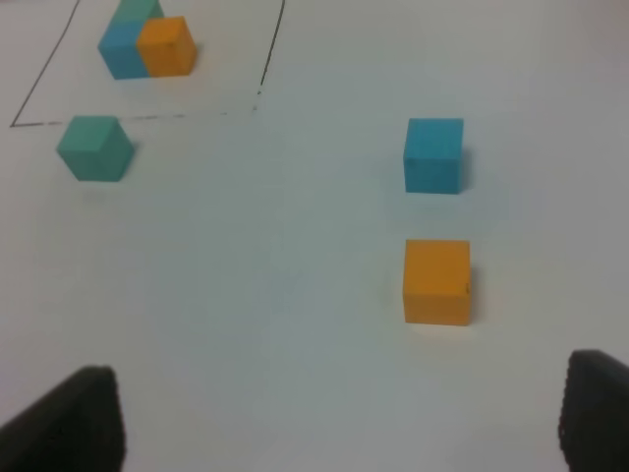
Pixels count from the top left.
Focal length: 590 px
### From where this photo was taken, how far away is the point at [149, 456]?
~0.350 m.

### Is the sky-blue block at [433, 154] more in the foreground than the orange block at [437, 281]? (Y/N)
N.

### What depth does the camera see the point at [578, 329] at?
~0.353 m.

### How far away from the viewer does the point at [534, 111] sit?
~0.463 m.

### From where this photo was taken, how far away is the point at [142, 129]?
~0.523 m.

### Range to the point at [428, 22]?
~0.548 m.

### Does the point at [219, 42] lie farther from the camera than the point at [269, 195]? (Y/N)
Y.

